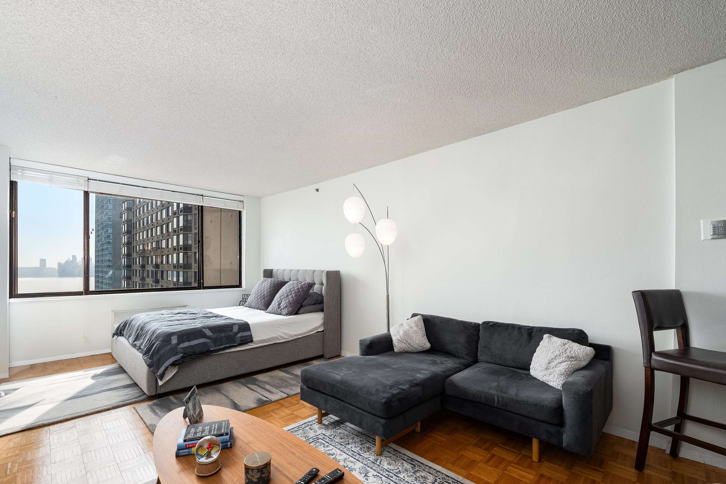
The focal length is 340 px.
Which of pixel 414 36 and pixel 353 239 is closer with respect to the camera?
pixel 414 36

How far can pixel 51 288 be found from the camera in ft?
14.7

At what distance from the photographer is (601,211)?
8.63 feet

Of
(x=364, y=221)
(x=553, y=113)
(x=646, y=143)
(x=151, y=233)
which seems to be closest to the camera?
(x=646, y=143)

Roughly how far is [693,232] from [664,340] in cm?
77

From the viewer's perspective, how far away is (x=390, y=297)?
4.05 m

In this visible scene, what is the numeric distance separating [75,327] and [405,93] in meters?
5.12

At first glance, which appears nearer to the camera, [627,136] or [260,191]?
[627,136]

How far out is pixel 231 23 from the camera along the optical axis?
1902 mm

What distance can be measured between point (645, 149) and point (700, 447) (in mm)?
1995

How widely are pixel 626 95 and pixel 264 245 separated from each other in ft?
17.8

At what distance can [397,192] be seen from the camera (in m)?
4.09

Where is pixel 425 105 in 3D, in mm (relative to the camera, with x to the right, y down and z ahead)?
(509, -1085, 2795)

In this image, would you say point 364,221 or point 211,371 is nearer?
point 211,371

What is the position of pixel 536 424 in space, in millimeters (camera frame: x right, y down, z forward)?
(1105, 1167, 2048)

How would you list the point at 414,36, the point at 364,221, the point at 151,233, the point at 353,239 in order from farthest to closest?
1. the point at 151,233
2. the point at 364,221
3. the point at 353,239
4. the point at 414,36

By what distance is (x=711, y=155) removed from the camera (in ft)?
7.16

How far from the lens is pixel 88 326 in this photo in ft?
15.0

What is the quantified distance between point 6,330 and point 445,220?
4961mm

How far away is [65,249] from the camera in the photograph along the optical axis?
4622mm

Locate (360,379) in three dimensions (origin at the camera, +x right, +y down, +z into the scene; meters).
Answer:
(-0.02, 1.01, 2.39)

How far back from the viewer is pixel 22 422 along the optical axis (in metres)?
2.62

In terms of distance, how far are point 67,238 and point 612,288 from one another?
6.32 meters
